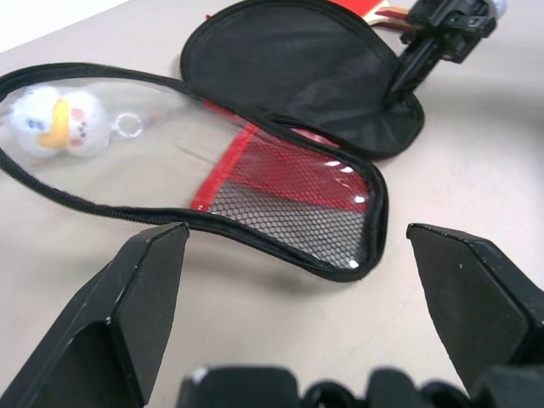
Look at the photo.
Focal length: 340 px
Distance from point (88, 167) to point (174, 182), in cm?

6.8 centimetres.

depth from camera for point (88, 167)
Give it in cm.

25.5 centimetres.

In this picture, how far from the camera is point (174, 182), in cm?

25.4 centimetres.

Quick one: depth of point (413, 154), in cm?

29.5 centimetres.

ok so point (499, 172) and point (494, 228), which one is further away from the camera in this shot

Point (499, 172).

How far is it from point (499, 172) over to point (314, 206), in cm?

17.1 centimetres.

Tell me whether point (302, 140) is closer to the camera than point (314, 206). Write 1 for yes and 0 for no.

0

